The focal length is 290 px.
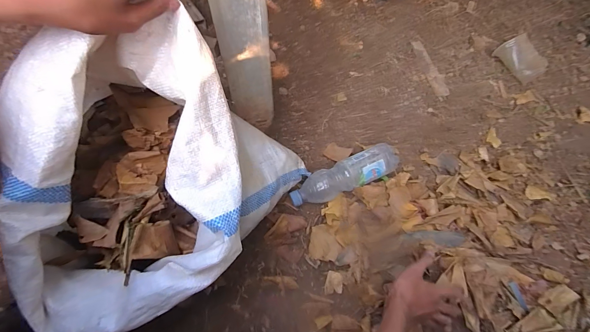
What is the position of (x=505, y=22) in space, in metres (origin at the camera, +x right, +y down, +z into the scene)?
(0.637, -0.432, 0.871)

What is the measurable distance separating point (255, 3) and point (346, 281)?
466 mm

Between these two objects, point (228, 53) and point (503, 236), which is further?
point (503, 236)

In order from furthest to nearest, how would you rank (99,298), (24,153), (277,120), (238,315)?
(277,120), (238,315), (99,298), (24,153)

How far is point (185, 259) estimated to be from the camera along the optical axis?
370mm

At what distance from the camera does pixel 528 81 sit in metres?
0.764

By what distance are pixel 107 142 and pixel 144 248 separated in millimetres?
171

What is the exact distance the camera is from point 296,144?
2.252ft

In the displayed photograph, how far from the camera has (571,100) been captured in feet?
2.472

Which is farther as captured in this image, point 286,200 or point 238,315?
point 286,200

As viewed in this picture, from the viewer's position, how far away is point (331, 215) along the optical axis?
0.582 m

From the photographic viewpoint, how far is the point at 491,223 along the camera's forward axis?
0.563 m

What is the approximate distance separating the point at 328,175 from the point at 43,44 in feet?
1.496

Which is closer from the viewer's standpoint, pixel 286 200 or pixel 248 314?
pixel 248 314

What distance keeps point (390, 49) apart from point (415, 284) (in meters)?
0.632

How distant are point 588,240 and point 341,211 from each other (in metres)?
0.474

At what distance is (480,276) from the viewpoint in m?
0.515

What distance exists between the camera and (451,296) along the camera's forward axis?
1.569 ft

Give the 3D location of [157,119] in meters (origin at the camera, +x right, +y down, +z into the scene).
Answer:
(-0.202, -0.068, 0.423)

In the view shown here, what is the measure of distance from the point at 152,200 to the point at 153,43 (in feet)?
0.658

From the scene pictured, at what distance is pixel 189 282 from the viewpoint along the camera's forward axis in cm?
36.6

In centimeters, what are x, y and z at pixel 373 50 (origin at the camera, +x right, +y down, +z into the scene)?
(22.0, -32.3, 80.6)

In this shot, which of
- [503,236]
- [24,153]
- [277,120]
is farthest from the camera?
[277,120]
